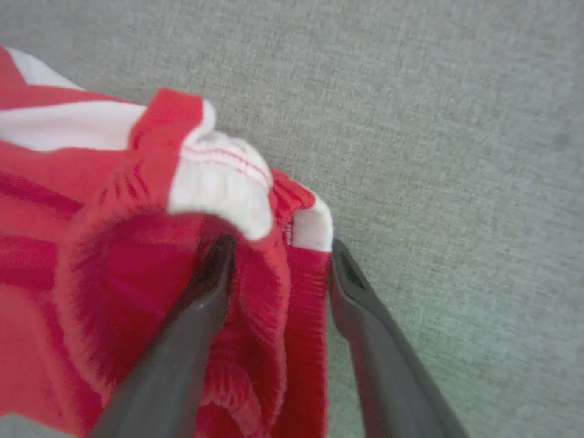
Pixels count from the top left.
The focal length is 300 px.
**Question:** How far is it from pixel (500, 320) over to pixel (480, 200), in centimeters?
**Answer:** Approximately 3.7 centimeters.

**Question:** Under 5 centimeters from the camera, pixel (121, 77)? Reply YES or NO.
**Answer:** NO

**Question:** quick q: pixel (470, 273) under 6 centimeters from the cam? Reply YES or NO.
**Answer:** NO

**Question:** Estimate the true distance between pixel (442, 199) and pixel (121, 77). (in centimeters)
**Answer:** Roughly 11.5 centimeters.

**Question:** Need depth of pixel (442, 199) from the camera. (in centimeters)
**Answer:** It's 9.5 centimeters away.

**Question:** What is the distance between the camera and pixel (480, 200), in centimeters?
**Answer:** I'd say 9.4 centimeters.

**Question:** Could you estimate how far pixel (106, 123) is from the camera, in centimeters?
**Answer:** About 9.4 centimeters from the camera.

**Question:** Looking at this photo, what's the depth of pixel (500, 320), in centimeters?
**Answer:** About 9.4 centimeters.

